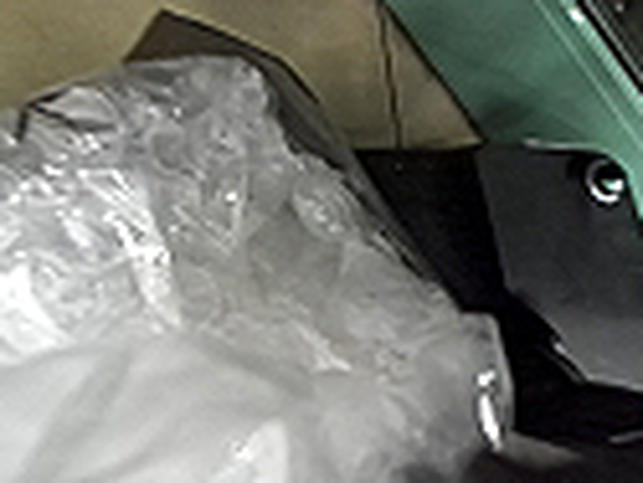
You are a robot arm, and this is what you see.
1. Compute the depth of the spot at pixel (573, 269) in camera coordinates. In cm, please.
Looks like 54.0 centimeters.
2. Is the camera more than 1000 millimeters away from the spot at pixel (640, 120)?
no
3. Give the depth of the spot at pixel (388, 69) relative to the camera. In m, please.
Depth: 0.862 meters.
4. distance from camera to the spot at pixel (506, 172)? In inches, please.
Somewhere near 21.7 inches.
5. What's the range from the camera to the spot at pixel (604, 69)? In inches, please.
Roughly 24.0 inches from the viewpoint.
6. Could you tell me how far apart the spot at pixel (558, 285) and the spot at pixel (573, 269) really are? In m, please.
Around 0.032 meters, point to point.
